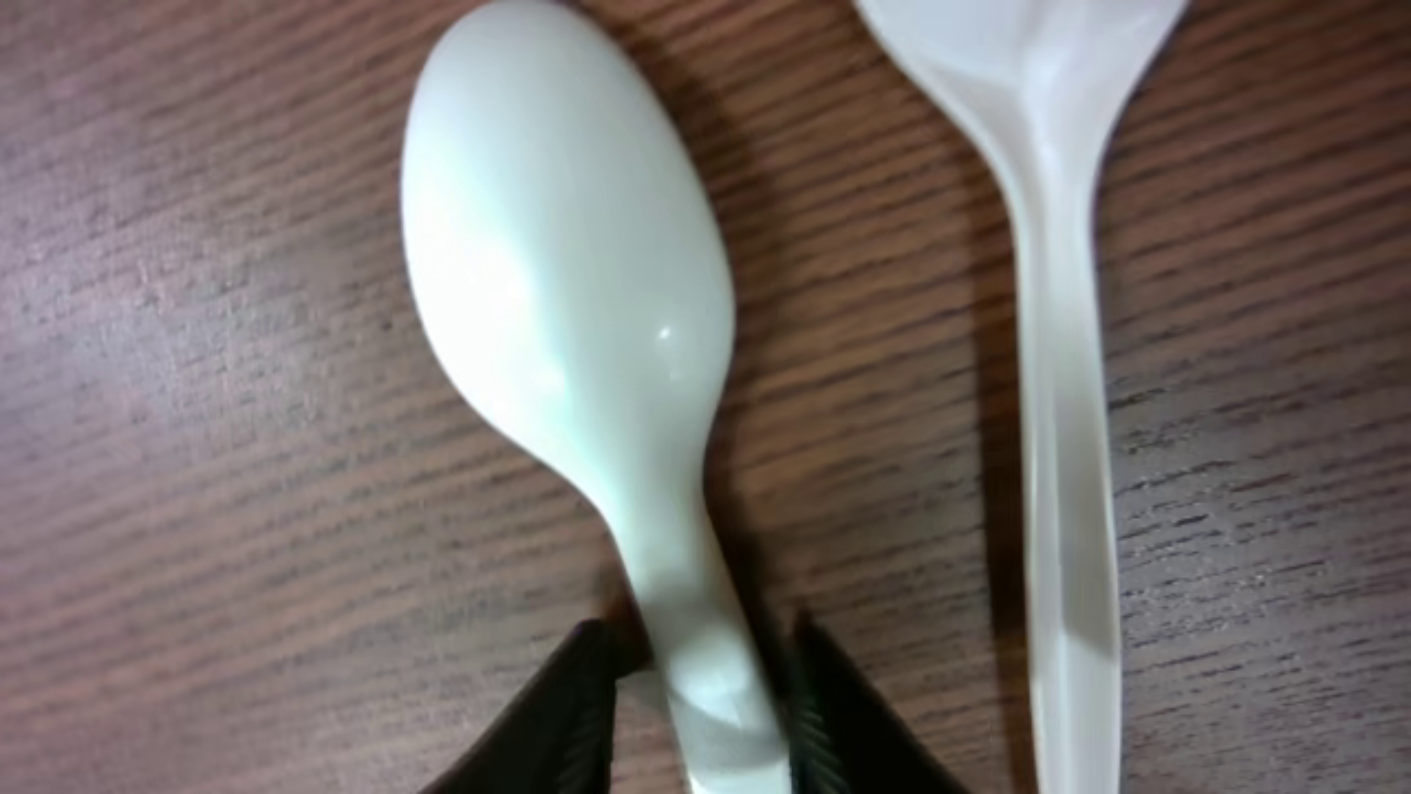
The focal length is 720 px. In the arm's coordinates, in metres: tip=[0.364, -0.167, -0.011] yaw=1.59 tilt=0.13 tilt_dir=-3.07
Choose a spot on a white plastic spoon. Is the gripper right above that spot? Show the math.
White plastic spoon: pixel (1026, 65)
Going straight down, the gripper lands at: (697, 657)
Offset right in the image ≈ 0.033 m
Offset up in the image ≈ 0.072 m
Image right, in the arm's axes = (cos(yaw), sin(yaw)) = (cos(1.59), sin(1.59)) = (-0.019, 1.000)
Image up, in the arm's axes = (-sin(yaw), cos(yaw)) = (-1.000, -0.019)
Move = offset right × image right + offset up × image up = 0.033 × (-0.019, 1.000) + 0.072 × (-1.000, -0.019) = (-0.073, 0.032) m
New position = tip + move = (0.364, -0.167) + (-0.073, 0.032) = (0.291, -0.135) m
Distance to move = √((-0.073)² + 0.032²) = 0.080 m
Lined up (within 0.02 m)? 0.080 ≥ 0.02, so no
